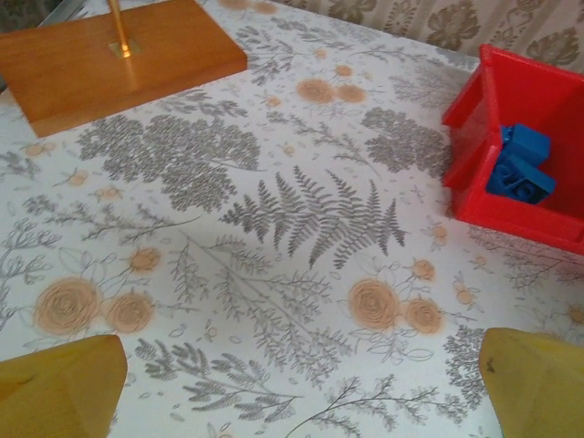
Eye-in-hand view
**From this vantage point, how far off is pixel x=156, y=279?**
~25.6 cm

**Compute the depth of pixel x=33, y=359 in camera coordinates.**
~7.7 cm

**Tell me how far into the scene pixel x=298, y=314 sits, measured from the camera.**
~26.1 cm

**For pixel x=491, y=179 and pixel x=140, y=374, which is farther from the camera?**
pixel x=491, y=179

